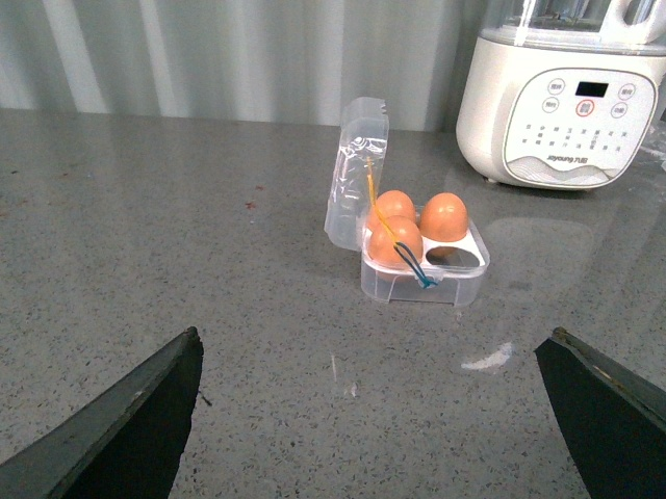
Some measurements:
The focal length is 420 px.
[request] how far is it the point at (60, 346) to the point at (372, 210)
(Unit: inches) Answer in a sentence.
[reply] The distance of the point at (60, 346) from the point at (372, 210) is about 9.7 inches.
[request] Which object, the point at (415, 126) or the point at (60, 346), has more distance to the camera? Answer in a sentence.
[reply] Measured from the camera, the farther of the point at (415, 126) and the point at (60, 346) is the point at (415, 126).
[request] Depth check: which is nearer the camera, the point at (331, 54) or the point at (467, 405)? Answer in a sentence.
[reply] Between the point at (331, 54) and the point at (467, 405), the lens is nearest to the point at (467, 405).
[request] camera to the point at (372, 210) distance pls
(Unit: inches) Answer in a sentence.
[reply] The z-distance from the camera to the point at (372, 210) is 13.5 inches.
[request] If you measured straight from the point at (444, 224) to the point at (605, 129) with a ruler, what would you get, in inches? Answer in a sentence.
[reply] The Euclidean distance from the point at (444, 224) to the point at (605, 129) measures 10.5 inches.
[request] What depth does the camera see the point at (444, 224) at, in inches? Answer in a sentence.
[reply] The point at (444, 224) sits 13.5 inches from the camera.
